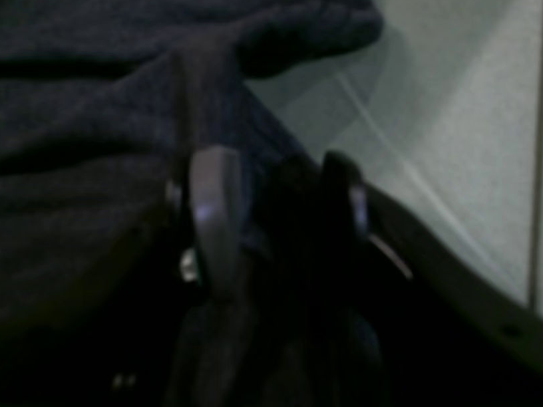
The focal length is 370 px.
From this vantage point, how far off is the surface at (58, 217)?
Options: 99 mm | 224 mm | 149 mm | 336 mm
=> 149 mm
How much distance lies between the surface at (502, 10) and the surface at (58, 217), point to point?
Options: 766 mm | 184 mm | 375 mm
=> 184 mm
depth from camera for the surface at (134, 54)
Options: 323 mm | 150 mm
=> 150 mm
What is the depth value of the surface at (258, 36)?
Options: 131 mm | 64 mm
=> 131 mm
what is distance between the surface at (305, 124) and the surface at (380, 227)
Options: 34 mm | 60 mm
=> 60 mm
How far does the surface at (319, 116) sit from the surface at (134, 54)?
Options: 81 mm | 170 mm
=> 81 mm
Which would the camera see as farther away: the surface at (380, 227) or the surface at (502, 10)?
Options: the surface at (380, 227) | the surface at (502, 10)
=> the surface at (502, 10)
